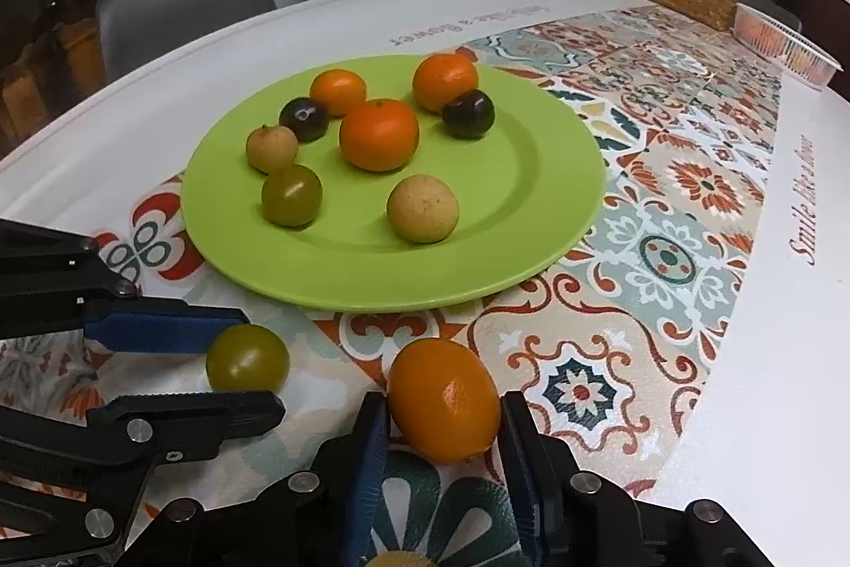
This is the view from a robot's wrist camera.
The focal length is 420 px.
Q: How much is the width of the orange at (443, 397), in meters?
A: 0.03
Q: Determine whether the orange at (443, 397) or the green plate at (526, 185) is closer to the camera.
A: orange
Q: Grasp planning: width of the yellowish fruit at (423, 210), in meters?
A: 0.03
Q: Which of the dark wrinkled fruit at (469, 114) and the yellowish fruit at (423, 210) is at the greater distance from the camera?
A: dark wrinkled fruit
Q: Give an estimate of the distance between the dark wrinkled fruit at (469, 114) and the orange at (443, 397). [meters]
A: 0.16
